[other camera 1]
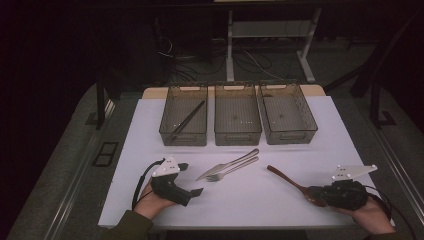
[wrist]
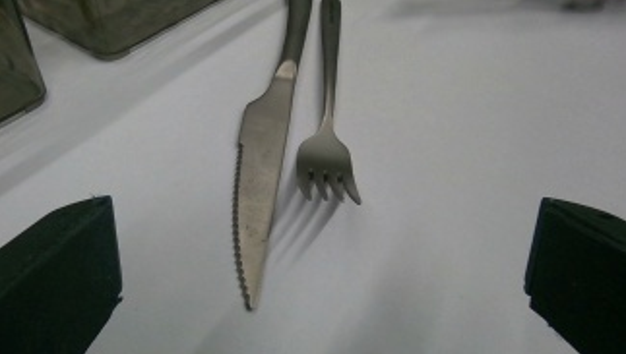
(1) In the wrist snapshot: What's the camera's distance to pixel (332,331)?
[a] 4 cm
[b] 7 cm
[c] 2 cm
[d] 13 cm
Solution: [d] 13 cm
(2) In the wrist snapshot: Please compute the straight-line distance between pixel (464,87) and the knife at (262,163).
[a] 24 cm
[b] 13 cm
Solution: [b] 13 cm
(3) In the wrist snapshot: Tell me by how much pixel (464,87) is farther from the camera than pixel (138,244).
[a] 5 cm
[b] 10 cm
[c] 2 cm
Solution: [b] 10 cm
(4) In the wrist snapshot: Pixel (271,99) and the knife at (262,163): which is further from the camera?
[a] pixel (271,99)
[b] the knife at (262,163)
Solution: [a] pixel (271,99)
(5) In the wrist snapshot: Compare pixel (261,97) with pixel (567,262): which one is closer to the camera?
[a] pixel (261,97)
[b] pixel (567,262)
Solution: [b] pixel (567,262)
